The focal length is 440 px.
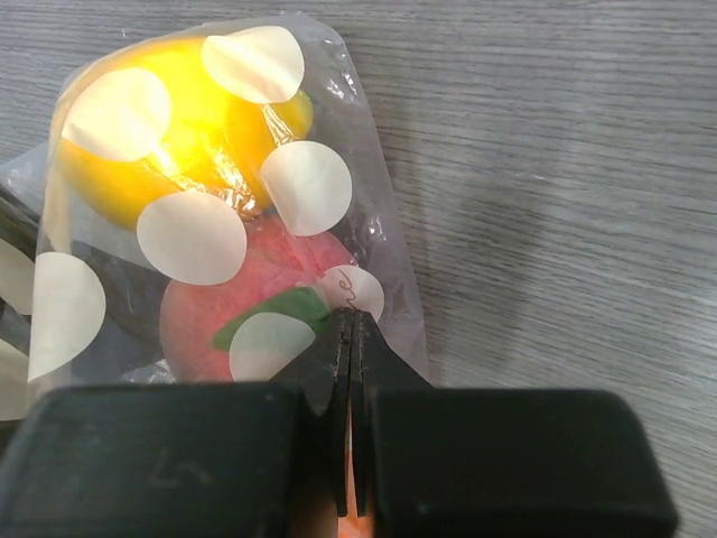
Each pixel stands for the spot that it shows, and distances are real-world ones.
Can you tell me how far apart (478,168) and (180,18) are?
0.497 ft

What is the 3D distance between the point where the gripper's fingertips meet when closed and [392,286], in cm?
2.4

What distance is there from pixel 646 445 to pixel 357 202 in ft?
0.426

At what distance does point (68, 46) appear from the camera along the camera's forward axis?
234 mm

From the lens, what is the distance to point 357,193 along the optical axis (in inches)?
6.12

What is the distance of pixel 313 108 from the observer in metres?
0.143

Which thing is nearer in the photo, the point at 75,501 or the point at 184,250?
the point at 75,501

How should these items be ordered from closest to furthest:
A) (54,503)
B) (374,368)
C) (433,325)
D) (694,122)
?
(54,503), (374,368), (694,122), (433,325)

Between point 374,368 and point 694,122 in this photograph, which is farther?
point 694,122

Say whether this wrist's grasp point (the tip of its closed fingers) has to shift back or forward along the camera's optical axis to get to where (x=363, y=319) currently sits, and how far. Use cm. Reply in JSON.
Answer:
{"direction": "back", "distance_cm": 1.9}

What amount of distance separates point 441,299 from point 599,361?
2.25 inches

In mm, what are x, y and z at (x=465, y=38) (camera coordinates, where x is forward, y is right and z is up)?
(145, 35, 76)

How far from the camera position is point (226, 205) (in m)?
0.133

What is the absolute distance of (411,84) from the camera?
156mm

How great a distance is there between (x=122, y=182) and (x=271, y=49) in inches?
2.35

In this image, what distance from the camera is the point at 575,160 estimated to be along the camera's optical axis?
0.452 feet

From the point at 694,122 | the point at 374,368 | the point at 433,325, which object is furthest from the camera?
the point at 433,325

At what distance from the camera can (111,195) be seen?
0.130 m

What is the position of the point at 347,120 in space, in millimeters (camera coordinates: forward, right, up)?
(154, -4, 52)

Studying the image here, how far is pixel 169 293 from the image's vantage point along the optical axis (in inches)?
5.39

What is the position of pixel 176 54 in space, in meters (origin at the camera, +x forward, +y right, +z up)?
(0.127, -0.054, 0.062)

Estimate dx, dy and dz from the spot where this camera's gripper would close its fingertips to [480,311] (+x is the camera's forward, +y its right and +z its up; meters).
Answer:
(0.013, 0.047, 0.002)

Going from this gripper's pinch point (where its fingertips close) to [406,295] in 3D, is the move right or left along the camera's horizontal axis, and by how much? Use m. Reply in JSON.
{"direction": "right", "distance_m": 0.020}

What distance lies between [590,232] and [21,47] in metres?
0.315

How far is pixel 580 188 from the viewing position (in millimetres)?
139

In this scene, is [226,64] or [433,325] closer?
[226,64]

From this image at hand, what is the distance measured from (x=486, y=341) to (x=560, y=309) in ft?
0.094
